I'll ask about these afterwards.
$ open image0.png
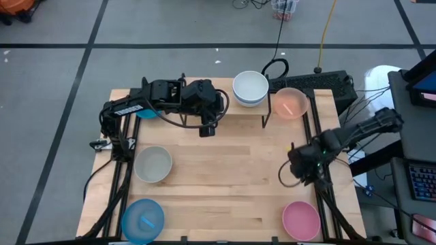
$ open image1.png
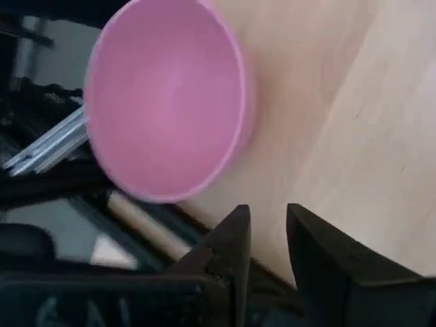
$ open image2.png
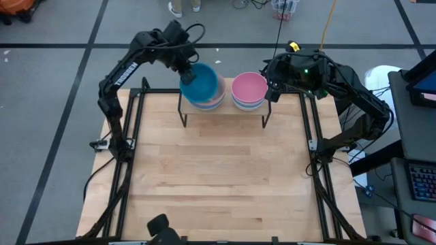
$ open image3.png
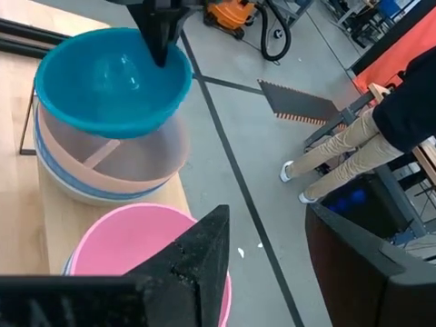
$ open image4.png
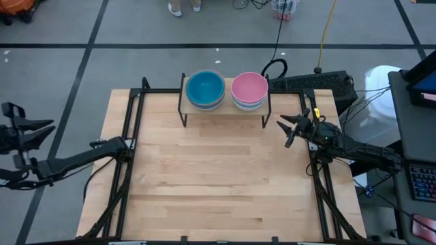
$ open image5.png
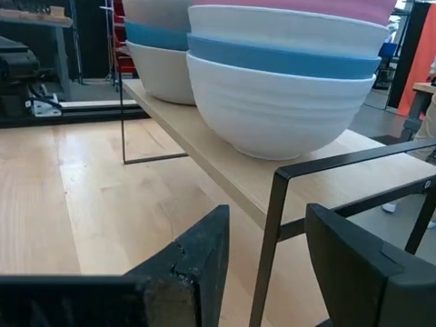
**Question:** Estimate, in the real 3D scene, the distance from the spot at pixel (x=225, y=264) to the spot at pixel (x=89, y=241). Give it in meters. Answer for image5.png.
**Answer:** 0.303 metres

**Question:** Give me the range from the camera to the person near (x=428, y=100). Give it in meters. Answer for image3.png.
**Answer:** 1.545 metres

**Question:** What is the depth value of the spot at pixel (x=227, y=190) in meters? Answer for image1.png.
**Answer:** 0.270 metres

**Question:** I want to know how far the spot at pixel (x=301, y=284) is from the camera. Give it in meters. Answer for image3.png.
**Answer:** 1.863 metres

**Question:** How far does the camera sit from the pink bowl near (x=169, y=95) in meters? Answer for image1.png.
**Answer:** 0.271 metres

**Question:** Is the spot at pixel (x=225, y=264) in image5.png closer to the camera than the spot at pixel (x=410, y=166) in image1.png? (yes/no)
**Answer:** yes

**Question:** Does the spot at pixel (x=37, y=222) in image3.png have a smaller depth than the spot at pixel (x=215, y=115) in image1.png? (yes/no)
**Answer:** no

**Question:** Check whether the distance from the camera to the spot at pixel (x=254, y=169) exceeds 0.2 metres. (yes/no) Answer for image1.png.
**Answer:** yes

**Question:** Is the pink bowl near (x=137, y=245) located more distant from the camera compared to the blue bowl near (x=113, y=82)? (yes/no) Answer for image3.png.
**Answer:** no

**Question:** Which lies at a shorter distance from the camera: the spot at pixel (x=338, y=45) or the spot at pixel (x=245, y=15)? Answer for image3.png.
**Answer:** the spot at pixel (x=245, y=15)

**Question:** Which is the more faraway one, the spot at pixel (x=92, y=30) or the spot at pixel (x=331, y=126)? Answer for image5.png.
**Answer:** the spot at pixel (x=92, y=30)

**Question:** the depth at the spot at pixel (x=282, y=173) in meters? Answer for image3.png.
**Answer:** 2.377 metres

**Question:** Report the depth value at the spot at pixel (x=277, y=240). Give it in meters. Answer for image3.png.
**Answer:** 1.964 metres

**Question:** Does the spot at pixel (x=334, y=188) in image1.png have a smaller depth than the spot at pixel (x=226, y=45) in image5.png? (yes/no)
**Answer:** no

